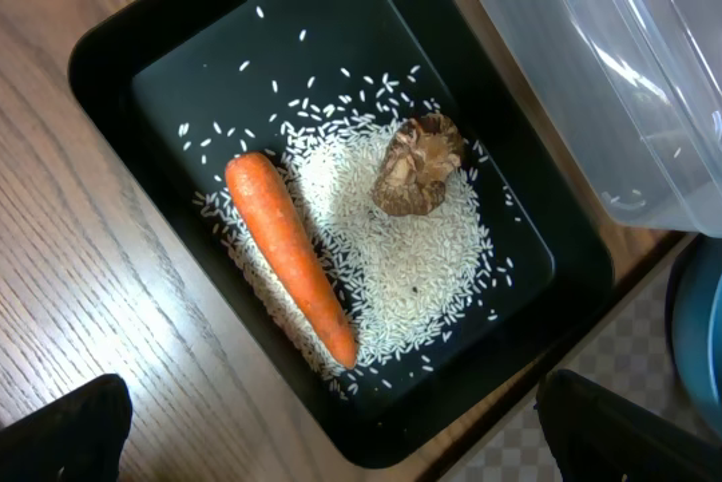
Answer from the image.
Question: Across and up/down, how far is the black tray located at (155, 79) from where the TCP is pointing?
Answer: Left 0.102 m and up 0.047 m.

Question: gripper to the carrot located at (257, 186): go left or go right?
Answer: Left.

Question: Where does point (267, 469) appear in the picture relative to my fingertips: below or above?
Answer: Below.

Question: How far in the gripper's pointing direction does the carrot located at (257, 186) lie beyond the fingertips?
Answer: 0.144 m.

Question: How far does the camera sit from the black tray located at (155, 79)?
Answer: 0.245 m.

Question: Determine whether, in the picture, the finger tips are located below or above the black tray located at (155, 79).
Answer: Below.

